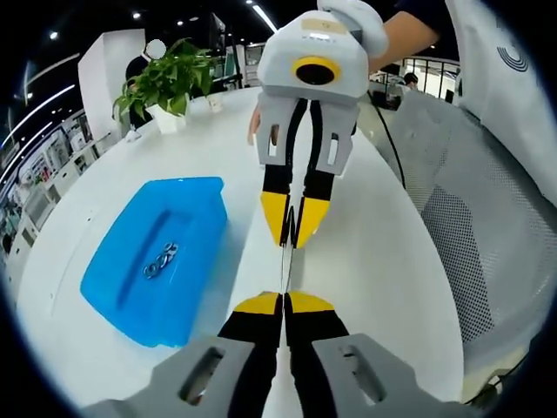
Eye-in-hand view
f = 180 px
### At what distance from the camera does pixel (x=234, y=286) appear? (Unit: inches) Round it. Answer in JSON.
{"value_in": 6}

### Next: depth of pixel (x=372, y=90) minus depth of pixel (x=370, y=281). (Unit: inches) Round it. Answer in JSON.
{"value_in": 140}

### I want to know how far pixel (x=385, y=94) is from the camera. (Unit: inches) Round it. Answer in JSON.
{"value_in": 143}

### distance camera pixel (x=276, y=179)
(Unit: inches) Round it. Answer in JSON.
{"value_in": 6}

